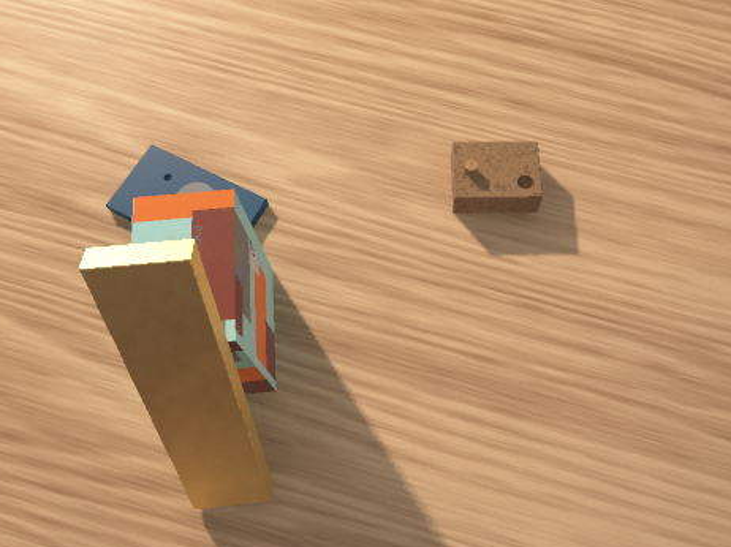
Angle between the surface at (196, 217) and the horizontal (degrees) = 0
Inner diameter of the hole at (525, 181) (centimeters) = 1
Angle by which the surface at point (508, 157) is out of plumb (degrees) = 90
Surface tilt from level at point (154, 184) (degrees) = 0
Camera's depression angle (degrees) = 68
